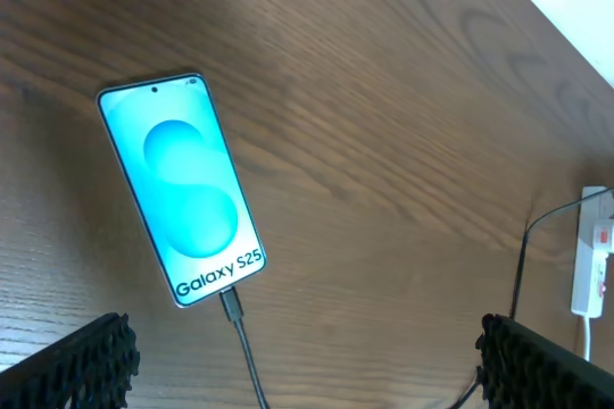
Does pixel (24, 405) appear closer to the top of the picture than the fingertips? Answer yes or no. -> No.
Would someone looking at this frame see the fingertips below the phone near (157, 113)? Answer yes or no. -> Yes.
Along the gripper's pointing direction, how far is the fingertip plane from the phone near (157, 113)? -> About 166 mm.
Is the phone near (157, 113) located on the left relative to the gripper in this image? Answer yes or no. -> Yes.
